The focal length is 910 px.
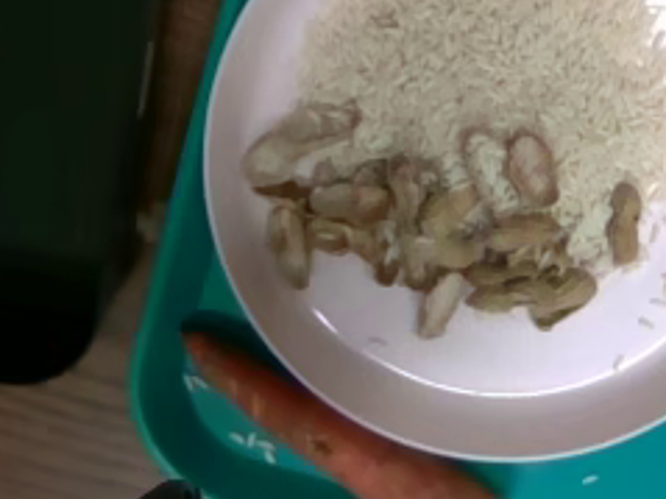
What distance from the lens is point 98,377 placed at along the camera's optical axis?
1.063 ft

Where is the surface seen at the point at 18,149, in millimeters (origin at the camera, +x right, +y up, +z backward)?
(-97, 32, -305)

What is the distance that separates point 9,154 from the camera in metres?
0.306

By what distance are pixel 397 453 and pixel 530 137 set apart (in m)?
0.111

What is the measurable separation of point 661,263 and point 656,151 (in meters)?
0.038

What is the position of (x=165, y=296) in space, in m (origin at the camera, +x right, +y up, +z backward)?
(-0.051, -0.015, -0.301)

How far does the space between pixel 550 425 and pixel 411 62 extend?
0.417 feet

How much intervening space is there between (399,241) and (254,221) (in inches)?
1.81

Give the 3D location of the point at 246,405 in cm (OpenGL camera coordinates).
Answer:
(-2.6, -5.0, -30.2)

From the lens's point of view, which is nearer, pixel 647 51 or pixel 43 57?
pixel 647 51

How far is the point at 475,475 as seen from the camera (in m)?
0.318

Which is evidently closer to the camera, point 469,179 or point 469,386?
point 469,179

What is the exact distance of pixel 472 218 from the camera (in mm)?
276

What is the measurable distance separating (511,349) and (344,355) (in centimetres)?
5.5

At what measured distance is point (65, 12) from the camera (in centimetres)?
29.1

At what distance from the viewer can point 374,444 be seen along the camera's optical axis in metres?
0.298

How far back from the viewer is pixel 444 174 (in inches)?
10.76

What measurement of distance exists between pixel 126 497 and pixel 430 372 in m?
0.116

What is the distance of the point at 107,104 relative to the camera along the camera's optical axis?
0.297 meters

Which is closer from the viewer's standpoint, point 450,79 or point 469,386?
point 450,79

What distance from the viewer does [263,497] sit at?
1.057ft
